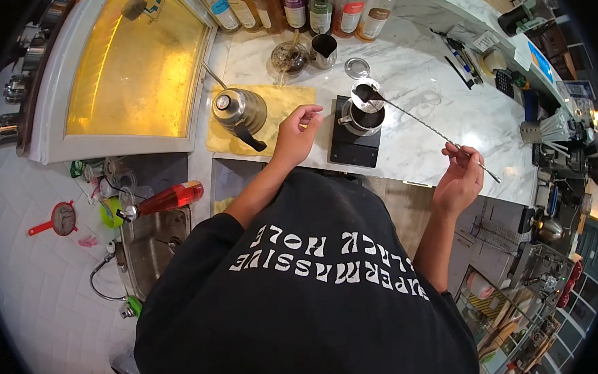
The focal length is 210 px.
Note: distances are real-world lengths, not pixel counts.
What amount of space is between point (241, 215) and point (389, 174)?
0.423 metres

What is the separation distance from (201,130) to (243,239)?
0.430 m

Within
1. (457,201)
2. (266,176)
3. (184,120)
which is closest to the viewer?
(457,201)

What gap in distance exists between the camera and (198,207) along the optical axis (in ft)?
2.025

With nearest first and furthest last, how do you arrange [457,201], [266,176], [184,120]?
[457,201], [266,176], [184,120]

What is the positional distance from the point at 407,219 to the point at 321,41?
1397mm

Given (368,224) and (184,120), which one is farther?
(184,120)

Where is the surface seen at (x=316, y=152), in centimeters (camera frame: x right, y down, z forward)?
(4.7, -9.4, 56.9)

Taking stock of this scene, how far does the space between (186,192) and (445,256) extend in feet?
2.082

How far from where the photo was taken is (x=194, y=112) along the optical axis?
0.527 meters

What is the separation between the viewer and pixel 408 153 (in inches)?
21.77

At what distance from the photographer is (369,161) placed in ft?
1.789

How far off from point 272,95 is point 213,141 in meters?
0.216

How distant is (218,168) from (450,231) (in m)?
0.645

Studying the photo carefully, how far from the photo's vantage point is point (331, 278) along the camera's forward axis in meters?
0.220

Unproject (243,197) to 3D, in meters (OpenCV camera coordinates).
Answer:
(-0.108, 0.020, 0.394)

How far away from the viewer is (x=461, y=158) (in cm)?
26.8

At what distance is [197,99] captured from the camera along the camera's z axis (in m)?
0.527

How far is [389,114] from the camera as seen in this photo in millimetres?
541

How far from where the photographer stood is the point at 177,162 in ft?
1.897

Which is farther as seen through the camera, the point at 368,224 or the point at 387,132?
the point at 387,132

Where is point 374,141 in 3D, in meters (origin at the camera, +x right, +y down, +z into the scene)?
(0.201, -0.123, 0.527)
